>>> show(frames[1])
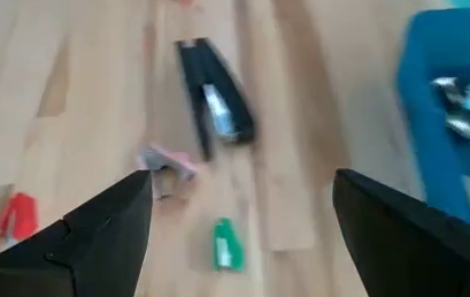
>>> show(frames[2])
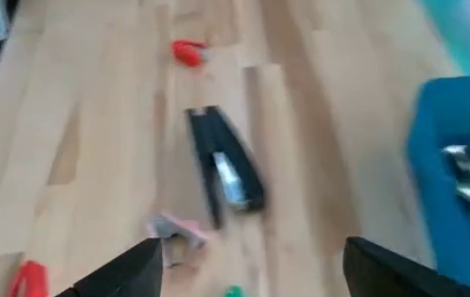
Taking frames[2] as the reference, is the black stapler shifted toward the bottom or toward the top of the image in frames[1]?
Toward the top

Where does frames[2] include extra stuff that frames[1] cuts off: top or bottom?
Top

